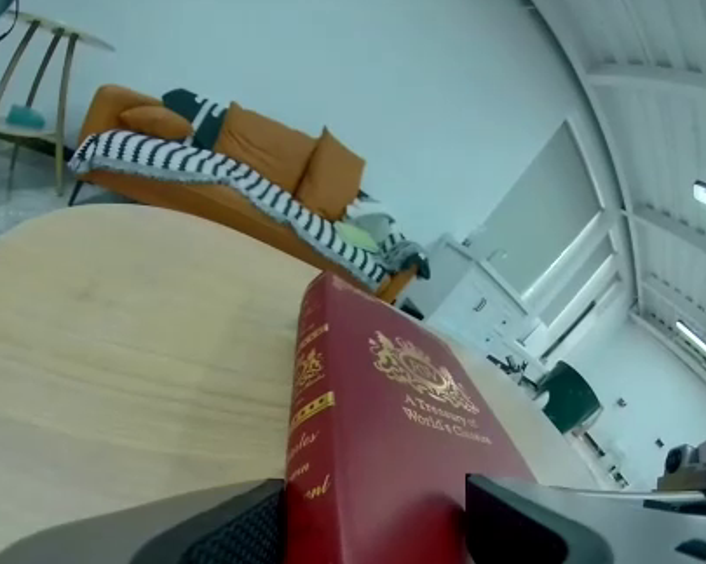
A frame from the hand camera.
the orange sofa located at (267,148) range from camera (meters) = 1.38
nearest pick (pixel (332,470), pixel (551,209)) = pixel (332,470)
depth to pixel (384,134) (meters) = 1.71
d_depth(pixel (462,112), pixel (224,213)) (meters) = 0.69
